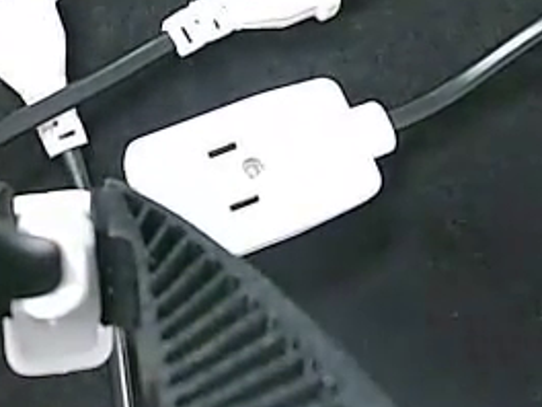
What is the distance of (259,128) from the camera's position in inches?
7.80

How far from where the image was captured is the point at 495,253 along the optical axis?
21.9 cm

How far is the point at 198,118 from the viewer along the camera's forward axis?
198mm

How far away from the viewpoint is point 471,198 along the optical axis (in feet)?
0.72

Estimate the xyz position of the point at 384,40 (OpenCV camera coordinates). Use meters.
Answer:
(0.027, -0.038, 0.223)

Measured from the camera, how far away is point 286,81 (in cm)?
21.9

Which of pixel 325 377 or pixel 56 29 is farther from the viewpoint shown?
pixel 56 29

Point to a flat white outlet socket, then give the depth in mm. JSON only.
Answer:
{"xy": [263, 155], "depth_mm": 198}

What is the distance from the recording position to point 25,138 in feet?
0.70

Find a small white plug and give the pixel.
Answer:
(50, 321)

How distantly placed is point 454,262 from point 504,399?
30 mm

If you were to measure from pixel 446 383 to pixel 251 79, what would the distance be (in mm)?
78

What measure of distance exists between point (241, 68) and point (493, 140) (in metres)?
0.06

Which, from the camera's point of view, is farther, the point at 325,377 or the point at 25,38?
the point at 25,38

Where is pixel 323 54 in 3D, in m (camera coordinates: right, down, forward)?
(0.012, -0.035, 0.221)

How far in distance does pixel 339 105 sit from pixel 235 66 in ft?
0.10

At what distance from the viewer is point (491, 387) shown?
0.708 feet

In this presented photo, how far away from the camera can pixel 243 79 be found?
0.717ft
